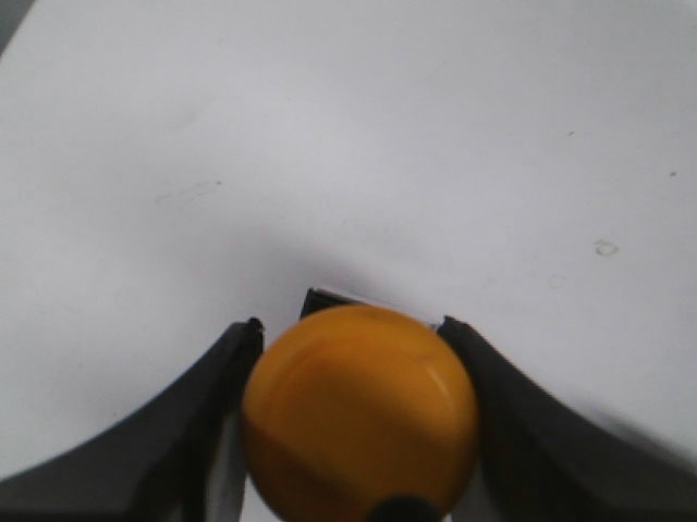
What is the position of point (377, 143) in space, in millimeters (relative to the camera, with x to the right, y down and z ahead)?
(11, -36, 202)

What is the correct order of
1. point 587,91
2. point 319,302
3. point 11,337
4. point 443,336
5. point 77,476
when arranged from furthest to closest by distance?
1. point 587,91
2. point 11,337
3. point 319,302
4. point 443,336
5. point 77,476

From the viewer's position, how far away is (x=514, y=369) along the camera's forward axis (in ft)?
0.289

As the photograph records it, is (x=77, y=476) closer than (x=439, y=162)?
Yes

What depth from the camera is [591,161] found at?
20.9cm

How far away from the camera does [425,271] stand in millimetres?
202

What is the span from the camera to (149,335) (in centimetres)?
19.3

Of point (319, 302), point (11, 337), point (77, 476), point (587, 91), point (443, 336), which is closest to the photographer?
point (77, 476)

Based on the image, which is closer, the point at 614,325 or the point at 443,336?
the point at 443,336

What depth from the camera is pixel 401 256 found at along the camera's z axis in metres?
0.202

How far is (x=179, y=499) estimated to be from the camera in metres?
0.061

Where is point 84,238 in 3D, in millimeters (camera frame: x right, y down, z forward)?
(-94, 0, 192)

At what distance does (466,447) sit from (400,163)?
13.5cm

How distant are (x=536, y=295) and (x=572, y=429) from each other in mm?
143

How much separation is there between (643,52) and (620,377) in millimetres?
126

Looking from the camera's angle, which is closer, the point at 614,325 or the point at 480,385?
the point at 480,385

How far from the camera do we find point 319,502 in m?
0.080

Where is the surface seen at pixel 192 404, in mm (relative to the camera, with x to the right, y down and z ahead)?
(-24, 25, 83)

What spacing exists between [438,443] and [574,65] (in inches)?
6.99

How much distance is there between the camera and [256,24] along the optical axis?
0.652ft

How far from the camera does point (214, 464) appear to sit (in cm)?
7.3

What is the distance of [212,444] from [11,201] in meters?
0.159
